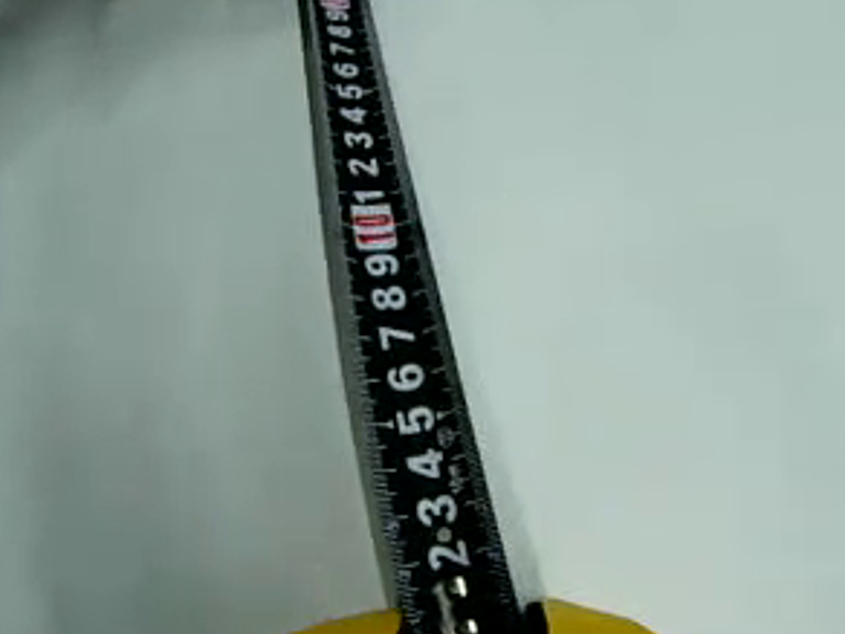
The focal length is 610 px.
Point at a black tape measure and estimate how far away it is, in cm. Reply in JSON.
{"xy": [418, 450], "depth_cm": 11.9}
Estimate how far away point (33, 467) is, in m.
0.137
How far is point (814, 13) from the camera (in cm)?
21.0
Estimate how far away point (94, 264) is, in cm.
16.2
